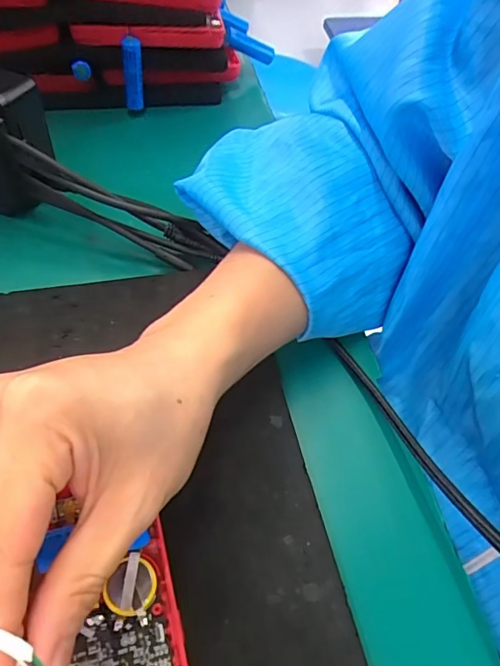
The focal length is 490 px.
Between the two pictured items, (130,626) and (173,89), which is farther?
(173,89)

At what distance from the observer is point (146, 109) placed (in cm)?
40.7

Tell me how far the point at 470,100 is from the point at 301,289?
0.395 ft

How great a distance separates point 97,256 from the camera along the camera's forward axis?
1.026 ft

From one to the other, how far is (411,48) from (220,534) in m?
0.230

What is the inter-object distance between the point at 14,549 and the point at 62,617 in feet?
0.090

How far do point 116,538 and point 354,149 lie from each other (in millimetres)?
222

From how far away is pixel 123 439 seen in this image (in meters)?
0.145

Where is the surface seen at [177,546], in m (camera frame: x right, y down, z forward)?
(-0.030, 0.089, 0.199)

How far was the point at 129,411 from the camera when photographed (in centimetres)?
14.6

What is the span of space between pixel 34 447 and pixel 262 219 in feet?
0.512

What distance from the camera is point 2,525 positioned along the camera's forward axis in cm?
12.2

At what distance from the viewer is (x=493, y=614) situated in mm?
258

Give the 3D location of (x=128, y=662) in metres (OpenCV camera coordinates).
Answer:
(-0.043, 0.116, 0.168)

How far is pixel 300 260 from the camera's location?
0.759 feet

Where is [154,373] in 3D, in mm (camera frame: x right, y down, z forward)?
(-33, 14, 165)

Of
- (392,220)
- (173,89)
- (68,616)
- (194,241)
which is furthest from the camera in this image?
(173,89)

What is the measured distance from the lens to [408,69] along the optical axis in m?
0.222

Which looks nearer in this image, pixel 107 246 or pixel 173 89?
pixel 107 246

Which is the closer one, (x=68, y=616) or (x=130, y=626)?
(x=68, y=616)

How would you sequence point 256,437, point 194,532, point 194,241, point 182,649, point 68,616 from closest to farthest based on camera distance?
point 68,616, point 182,649, point 194,532, point 256,437, point 194,241

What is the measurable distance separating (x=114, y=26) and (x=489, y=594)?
452 millimetres

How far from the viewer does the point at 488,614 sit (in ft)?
0.850
